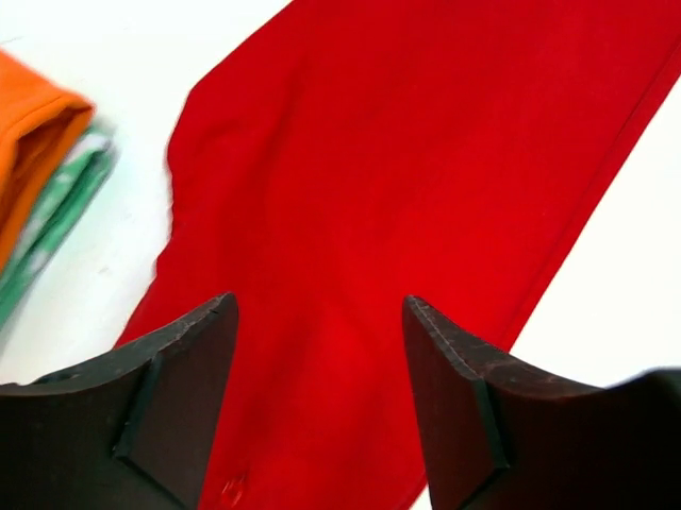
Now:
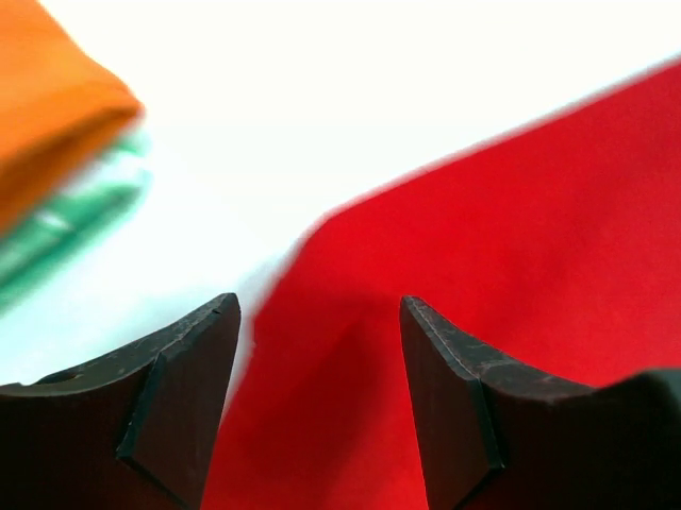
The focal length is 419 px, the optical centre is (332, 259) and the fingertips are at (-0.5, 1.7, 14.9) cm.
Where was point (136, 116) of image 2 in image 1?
[92, 110]
